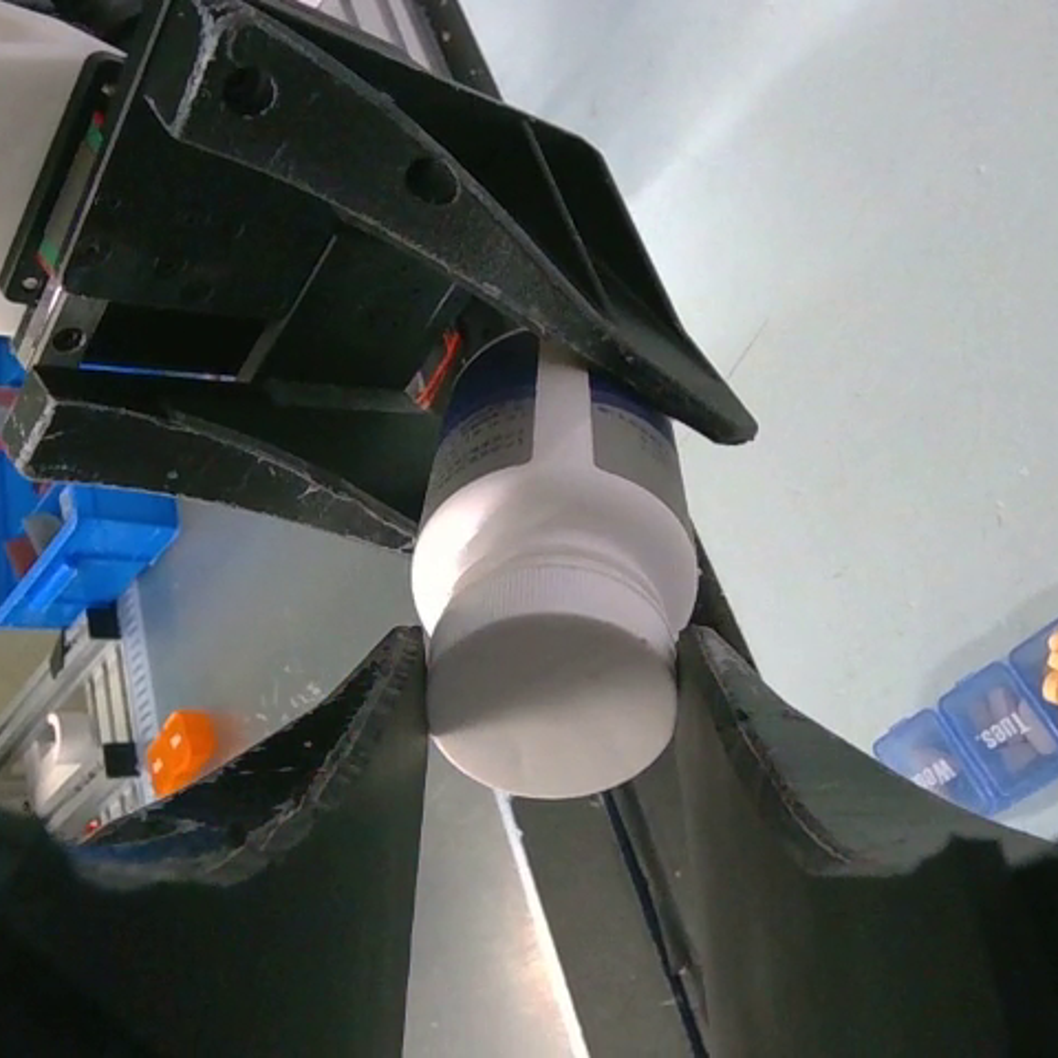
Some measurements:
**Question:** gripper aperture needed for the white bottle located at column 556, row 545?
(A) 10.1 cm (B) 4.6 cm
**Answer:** (B)

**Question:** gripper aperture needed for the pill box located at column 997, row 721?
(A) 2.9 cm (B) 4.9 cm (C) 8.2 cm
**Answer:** (A)

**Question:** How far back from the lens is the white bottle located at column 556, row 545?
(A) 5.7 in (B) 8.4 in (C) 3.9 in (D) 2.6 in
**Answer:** (A)

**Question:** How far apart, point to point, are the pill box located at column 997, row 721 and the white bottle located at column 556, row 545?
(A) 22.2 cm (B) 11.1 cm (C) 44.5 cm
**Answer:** (A)

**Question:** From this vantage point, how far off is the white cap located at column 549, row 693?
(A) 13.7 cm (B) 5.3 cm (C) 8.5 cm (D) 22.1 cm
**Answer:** (A)

